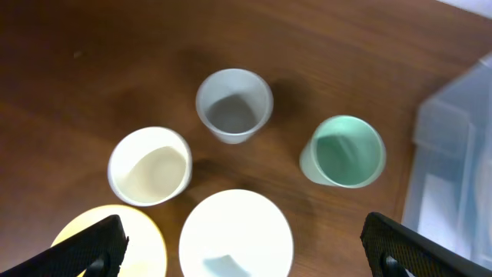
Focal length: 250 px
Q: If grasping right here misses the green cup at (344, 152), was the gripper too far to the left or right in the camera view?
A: Left.
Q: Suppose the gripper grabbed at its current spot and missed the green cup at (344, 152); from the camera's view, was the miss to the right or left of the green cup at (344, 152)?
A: Left.
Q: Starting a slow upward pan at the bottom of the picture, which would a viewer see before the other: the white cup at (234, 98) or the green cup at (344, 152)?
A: The green cup.
